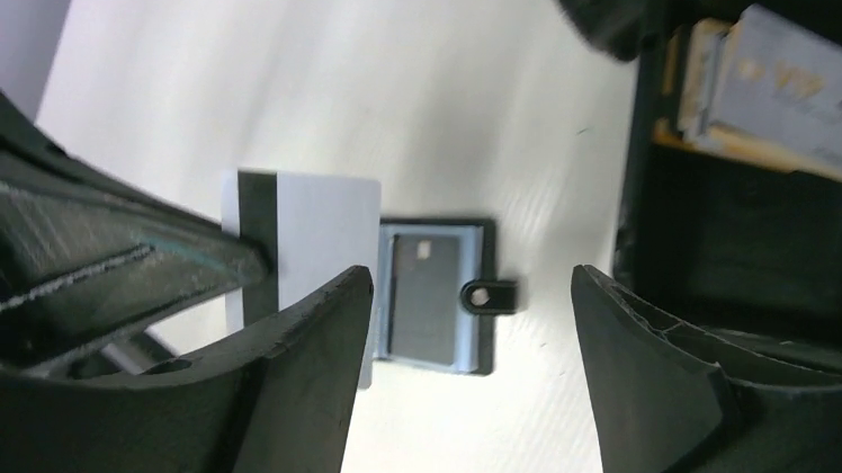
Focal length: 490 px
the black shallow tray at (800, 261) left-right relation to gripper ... right
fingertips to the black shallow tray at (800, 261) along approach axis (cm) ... 6
